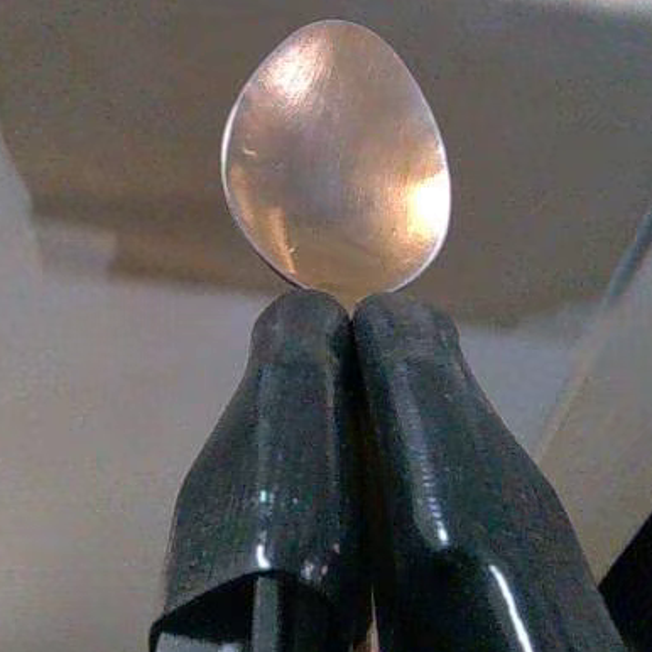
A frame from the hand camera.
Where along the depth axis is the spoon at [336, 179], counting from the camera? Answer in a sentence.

From the viewpoint of this photo, the spoon at [336, 179] is 129mm away.

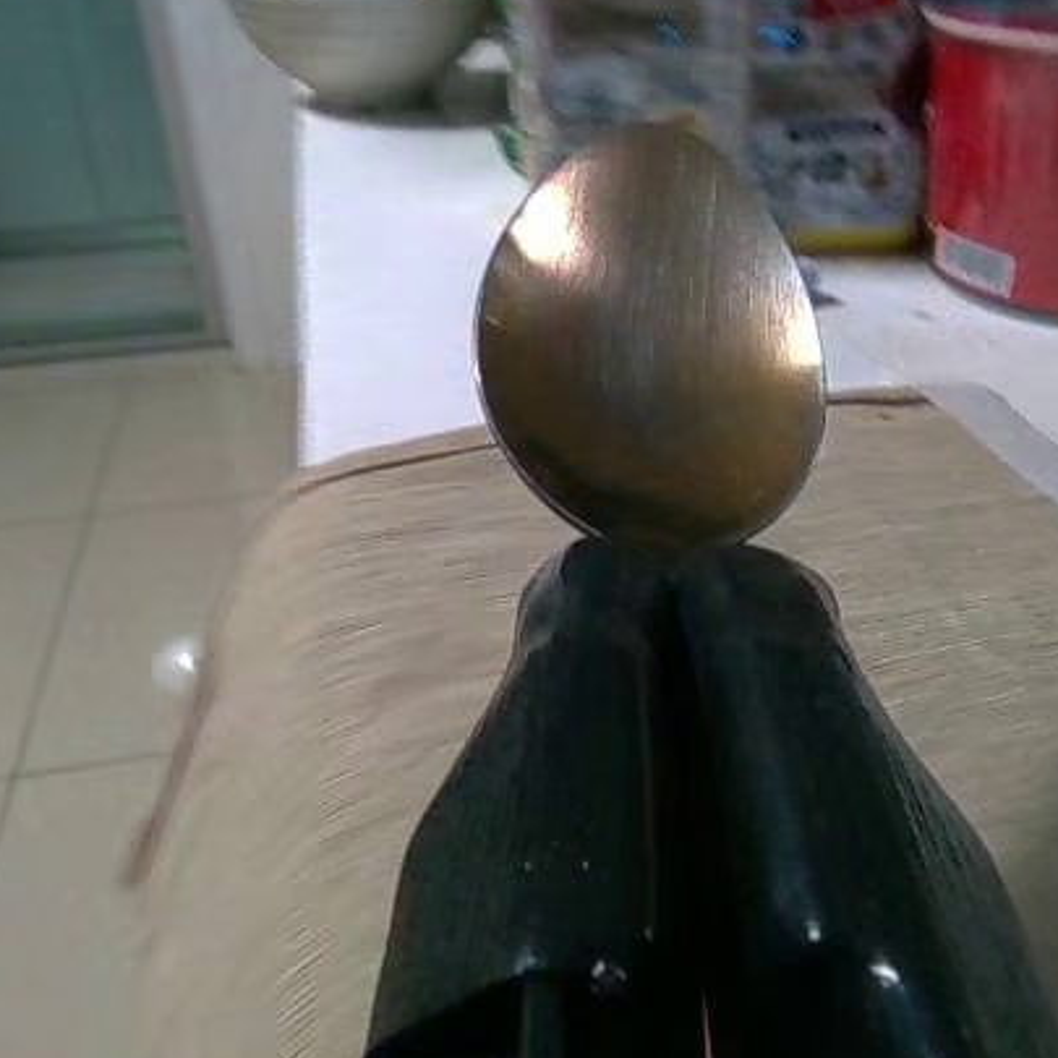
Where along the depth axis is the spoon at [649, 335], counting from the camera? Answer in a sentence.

From the viewpoint of this photo, the spoon at [649, 335] is 127mm away.

